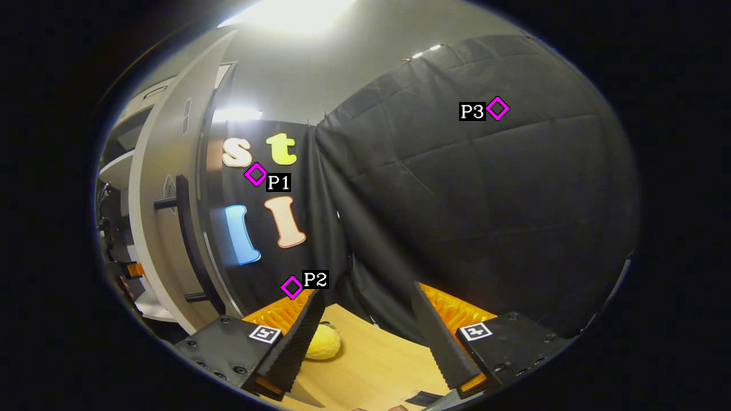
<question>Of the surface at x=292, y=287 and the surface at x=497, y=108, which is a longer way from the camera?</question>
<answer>The surface at x=292, y=287.</answer>
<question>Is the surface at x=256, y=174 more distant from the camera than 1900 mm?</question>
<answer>Nope.</answer>
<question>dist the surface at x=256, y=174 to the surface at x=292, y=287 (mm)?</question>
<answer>732 mm.</answer>
